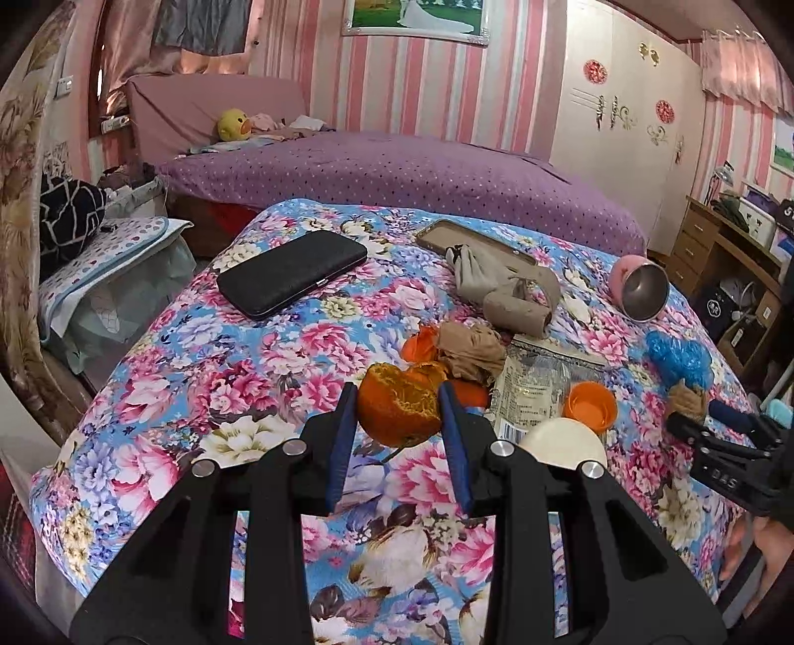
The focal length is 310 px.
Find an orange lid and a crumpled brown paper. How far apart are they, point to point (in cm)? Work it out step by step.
Orange lid: at (591, 405), depth ≈ 17.7 cm
Crumpled brown paper: at (472, 350), depth ≈ 19.0 cm
Difference across the image ≈ 9.7 cm
Depth difference = 19.0 − 17.7 = 1.3 cm
Distance = √(difference across the image² + depth difference²) = √(9.7² + 1.3²) = 9.8 cm
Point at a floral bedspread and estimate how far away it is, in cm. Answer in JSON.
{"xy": [199, 377], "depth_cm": 18.0}
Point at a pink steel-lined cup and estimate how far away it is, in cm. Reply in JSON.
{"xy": [640, 295], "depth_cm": 31.8}
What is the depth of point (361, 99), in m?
2.340
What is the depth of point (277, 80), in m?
1.897
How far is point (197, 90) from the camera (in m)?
1.109
